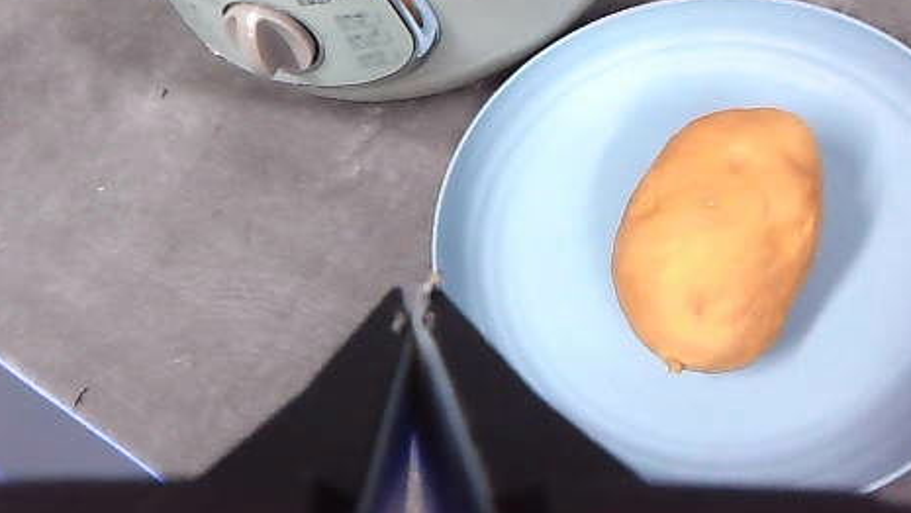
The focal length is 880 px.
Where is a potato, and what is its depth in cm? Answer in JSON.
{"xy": [716, 245], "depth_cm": 28.0}
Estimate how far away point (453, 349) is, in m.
0.108
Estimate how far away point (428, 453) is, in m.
0.107
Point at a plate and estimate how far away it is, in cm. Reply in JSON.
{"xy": [890, 353], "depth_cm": 30.0}
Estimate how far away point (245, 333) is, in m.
0.390
